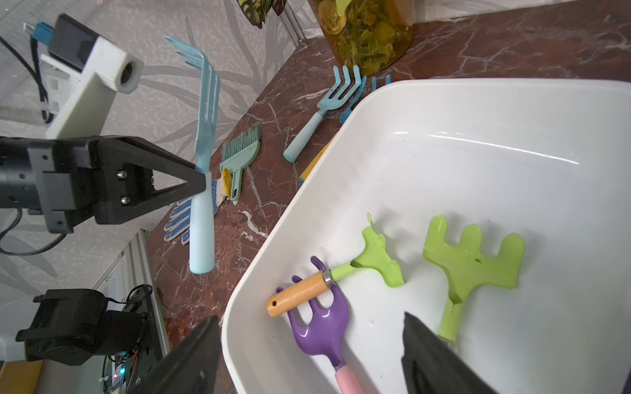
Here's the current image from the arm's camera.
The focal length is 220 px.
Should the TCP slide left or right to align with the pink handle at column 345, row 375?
right
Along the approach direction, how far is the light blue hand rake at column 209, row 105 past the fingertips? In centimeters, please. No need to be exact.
around 16 cm
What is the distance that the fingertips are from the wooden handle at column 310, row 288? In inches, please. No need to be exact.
around 7 in
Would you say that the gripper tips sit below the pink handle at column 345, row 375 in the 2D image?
no
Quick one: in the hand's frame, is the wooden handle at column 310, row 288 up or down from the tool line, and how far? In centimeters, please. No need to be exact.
down by 11 cm
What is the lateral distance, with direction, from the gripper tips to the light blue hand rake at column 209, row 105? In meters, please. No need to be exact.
left by 0.09 m
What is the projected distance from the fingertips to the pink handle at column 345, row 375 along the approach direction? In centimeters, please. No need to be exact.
around 5 cm
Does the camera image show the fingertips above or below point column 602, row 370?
above
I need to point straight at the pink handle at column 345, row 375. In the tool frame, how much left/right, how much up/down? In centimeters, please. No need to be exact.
right by 3 cm and down by 14 cm
